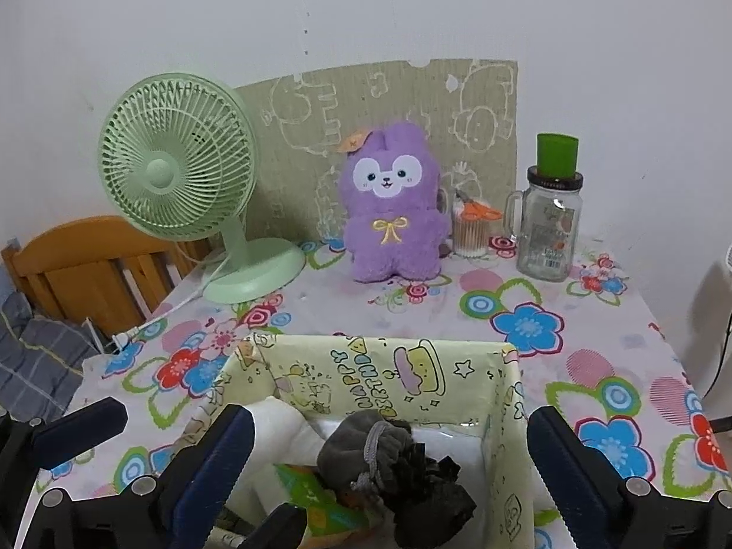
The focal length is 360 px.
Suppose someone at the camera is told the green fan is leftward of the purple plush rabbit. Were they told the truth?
yes
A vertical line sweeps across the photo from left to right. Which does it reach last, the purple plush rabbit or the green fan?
the purple plush rabbit
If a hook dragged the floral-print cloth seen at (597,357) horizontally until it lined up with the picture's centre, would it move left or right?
left
